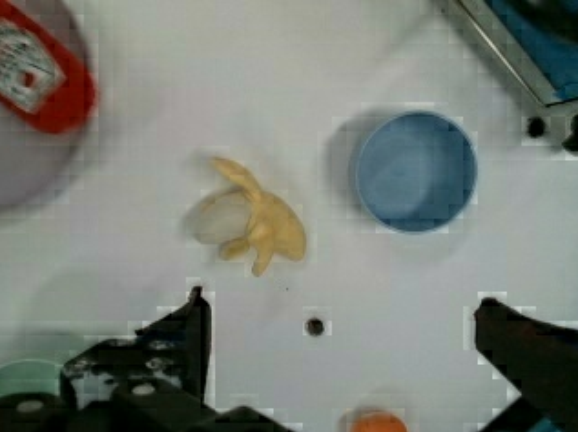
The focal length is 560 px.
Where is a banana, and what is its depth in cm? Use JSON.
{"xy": [254, 223], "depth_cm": 52.4}
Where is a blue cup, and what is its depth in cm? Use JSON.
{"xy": [414, 170], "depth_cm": 52.5}
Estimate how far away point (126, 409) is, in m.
0.097
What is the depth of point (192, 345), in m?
0.124
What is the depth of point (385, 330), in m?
0.519
